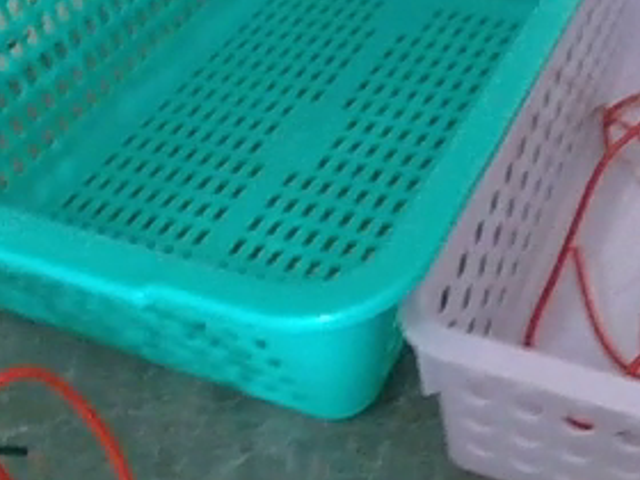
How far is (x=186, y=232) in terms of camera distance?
39.6 cm

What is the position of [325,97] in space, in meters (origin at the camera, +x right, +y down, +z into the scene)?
(0.004, -0.071, 0.448)

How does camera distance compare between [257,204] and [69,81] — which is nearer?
[257,204]

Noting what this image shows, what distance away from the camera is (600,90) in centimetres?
39.9

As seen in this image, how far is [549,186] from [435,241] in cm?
14.2

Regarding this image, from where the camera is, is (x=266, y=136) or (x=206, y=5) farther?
(x=206, y=5)

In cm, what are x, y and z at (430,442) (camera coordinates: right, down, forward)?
(3.8, 6.9, 30.4)

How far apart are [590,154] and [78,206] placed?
0.229 m

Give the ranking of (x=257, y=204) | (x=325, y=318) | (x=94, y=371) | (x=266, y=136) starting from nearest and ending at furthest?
(x=325, y=318) < (x=94, y=371) < (x=257, y=204) < (x=266, y=136)

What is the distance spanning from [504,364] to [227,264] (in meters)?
0.176

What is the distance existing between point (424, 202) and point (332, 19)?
0.290m

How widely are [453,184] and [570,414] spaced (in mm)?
71

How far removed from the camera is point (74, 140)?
1.438ft

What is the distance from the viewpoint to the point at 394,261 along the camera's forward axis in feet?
0.727

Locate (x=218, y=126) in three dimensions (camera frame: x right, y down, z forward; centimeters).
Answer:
(-4.8, -5.5, 44.3)

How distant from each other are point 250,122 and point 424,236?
0.231 meters

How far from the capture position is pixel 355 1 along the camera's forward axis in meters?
0.512

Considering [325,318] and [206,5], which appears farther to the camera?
[206,5]

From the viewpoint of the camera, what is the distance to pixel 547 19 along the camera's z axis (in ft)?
0.954

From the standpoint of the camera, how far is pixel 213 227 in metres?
0.392

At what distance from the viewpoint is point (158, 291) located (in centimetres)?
22.7

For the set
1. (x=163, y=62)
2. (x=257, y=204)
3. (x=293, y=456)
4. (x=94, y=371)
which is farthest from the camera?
(x=163, y=62)

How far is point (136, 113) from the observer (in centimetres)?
46.0
